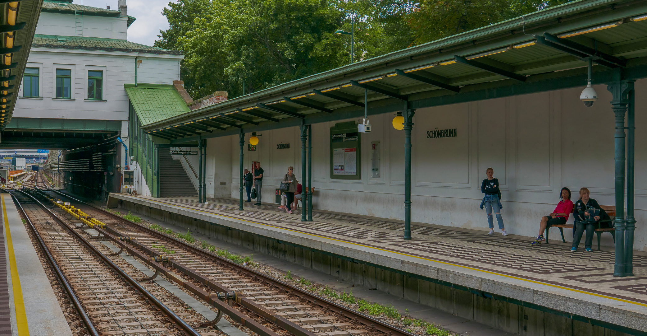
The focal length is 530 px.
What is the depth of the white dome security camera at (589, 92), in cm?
674.6
